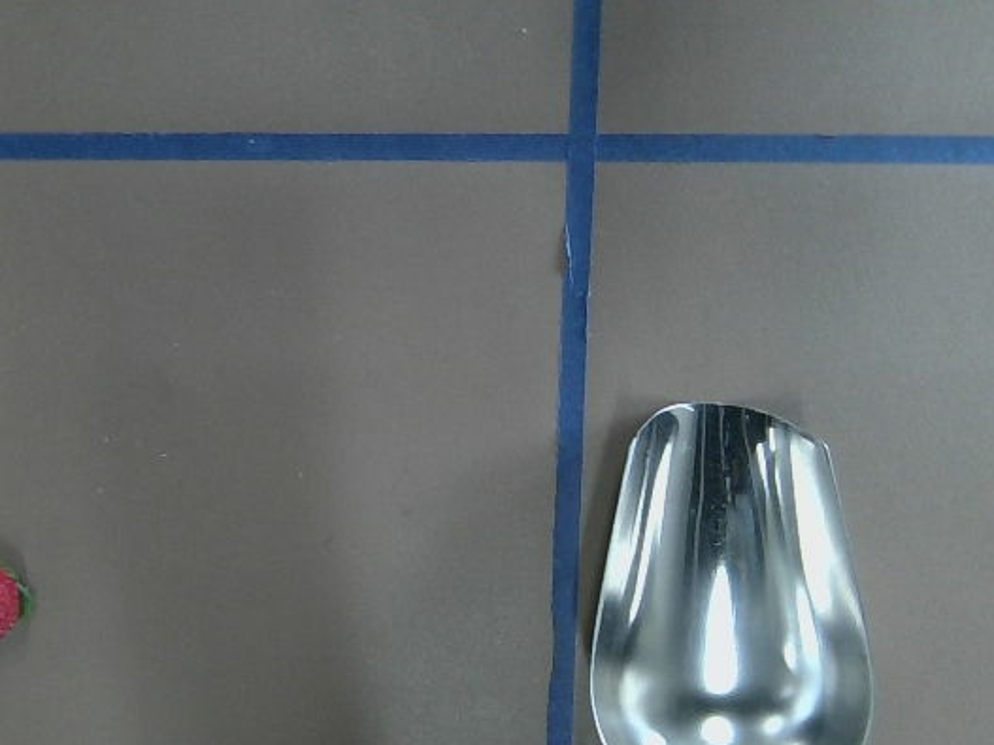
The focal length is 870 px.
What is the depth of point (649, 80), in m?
0.320
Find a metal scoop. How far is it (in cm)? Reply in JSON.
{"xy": [732, 636], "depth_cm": 32.3}
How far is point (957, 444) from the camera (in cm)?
33.1
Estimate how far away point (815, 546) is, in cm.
32.1
